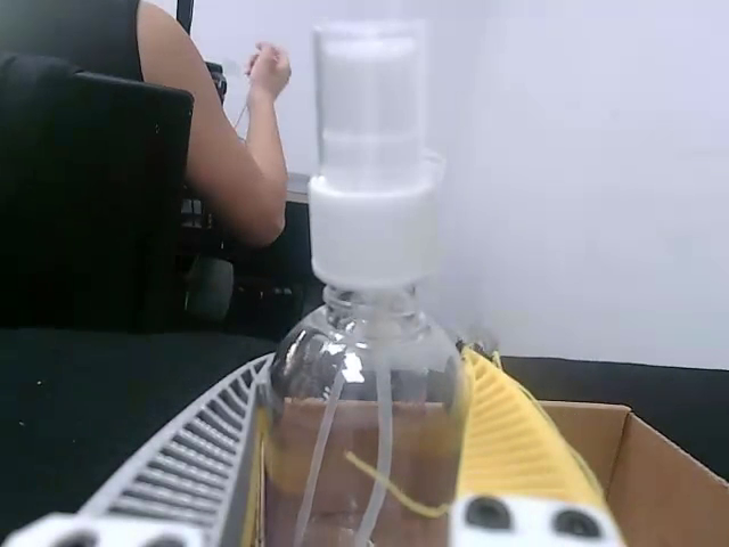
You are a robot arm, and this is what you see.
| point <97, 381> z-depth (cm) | 30 |
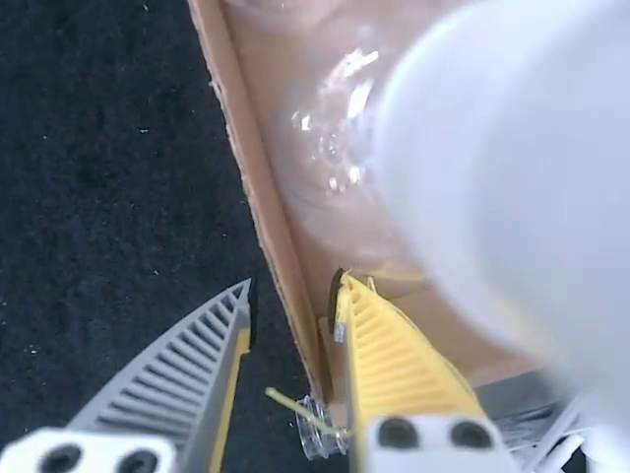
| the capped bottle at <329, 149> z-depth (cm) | 15 |
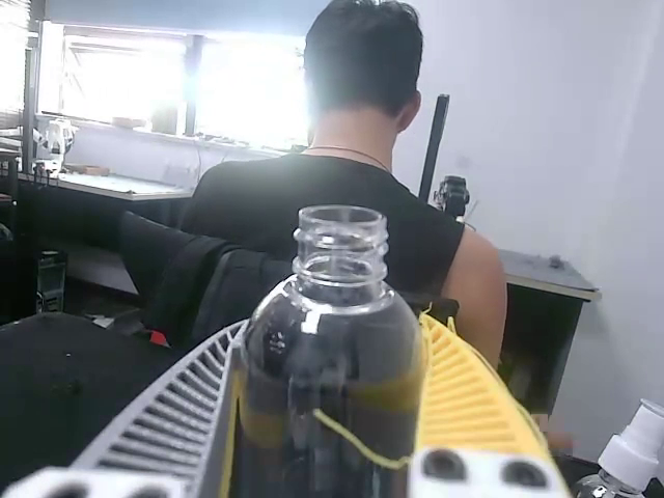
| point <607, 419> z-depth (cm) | 160 |
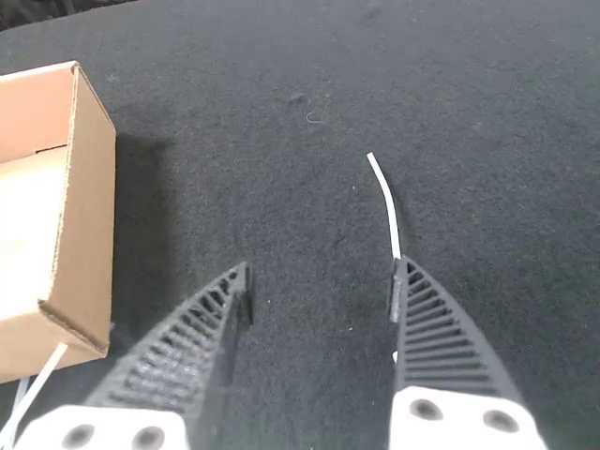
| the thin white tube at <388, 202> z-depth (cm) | 23 |
